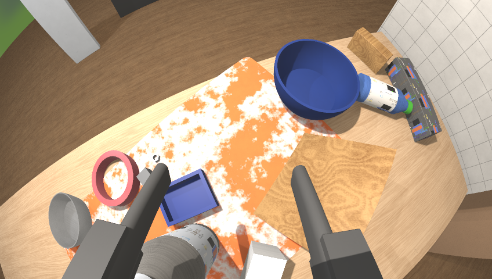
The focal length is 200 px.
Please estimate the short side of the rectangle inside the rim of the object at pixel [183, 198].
49 millimetres.

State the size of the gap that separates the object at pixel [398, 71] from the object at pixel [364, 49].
13 millimetres.

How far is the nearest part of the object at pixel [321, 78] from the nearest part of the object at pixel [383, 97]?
22 millimetres.

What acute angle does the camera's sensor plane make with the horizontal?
17 degrees.

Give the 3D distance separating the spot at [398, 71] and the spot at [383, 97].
123 millimetres.

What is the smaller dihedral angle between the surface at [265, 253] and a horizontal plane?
89 degrees.

